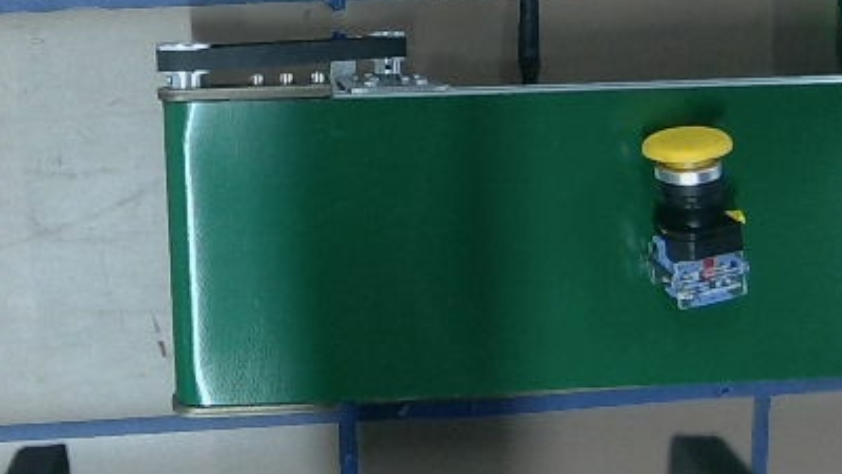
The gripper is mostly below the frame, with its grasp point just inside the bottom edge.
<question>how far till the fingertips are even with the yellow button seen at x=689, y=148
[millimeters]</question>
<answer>298 millimeters.</answer>
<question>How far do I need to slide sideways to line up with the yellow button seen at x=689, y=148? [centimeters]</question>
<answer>Right: 17.3 centimeters.</answer>
